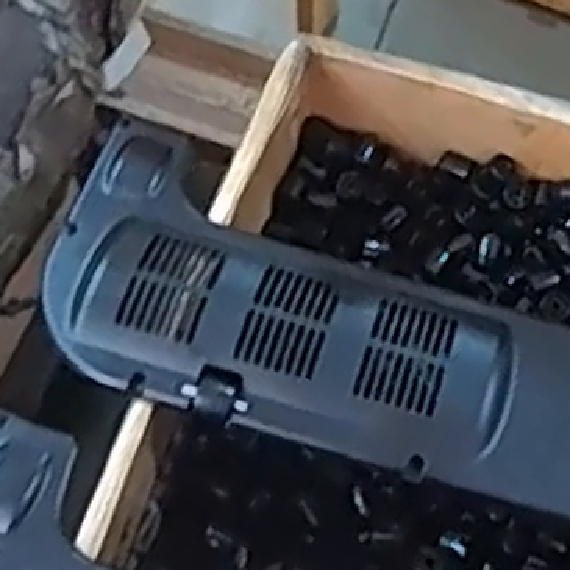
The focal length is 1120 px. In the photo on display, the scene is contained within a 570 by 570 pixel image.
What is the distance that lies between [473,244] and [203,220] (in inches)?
8.43

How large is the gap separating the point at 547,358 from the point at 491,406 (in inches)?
1.88

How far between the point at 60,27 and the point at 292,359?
29.1 centimetres

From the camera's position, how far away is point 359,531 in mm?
774

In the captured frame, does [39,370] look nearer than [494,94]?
No

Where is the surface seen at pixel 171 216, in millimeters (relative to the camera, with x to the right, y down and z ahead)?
(-69, -43, 698)

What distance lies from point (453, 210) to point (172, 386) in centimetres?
26.8

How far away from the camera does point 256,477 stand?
78.3 centimetres

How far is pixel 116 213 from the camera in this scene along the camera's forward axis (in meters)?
0.697

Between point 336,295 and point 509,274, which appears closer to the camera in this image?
point 336,295

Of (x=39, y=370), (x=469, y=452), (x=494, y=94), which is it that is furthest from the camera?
(x=39, y=370)

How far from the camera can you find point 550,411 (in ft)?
2.098

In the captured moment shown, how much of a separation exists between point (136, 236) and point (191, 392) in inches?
3.92

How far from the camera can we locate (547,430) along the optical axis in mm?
634

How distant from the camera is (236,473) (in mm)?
782

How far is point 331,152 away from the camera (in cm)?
80.6

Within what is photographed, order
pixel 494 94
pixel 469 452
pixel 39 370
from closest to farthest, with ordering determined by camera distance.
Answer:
pixel 469 452, pixel 494 94, pixel 39 370

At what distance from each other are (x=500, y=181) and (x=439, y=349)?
0.197 metres

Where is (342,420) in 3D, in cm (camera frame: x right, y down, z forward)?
(3.3, 7.4, 63.7)

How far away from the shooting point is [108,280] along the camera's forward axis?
67.1cm

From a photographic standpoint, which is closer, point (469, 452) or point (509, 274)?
point (469, 452)

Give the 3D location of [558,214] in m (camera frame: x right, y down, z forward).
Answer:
(0.196, -0.049, 0.792)

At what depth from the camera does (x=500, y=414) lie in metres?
0.637
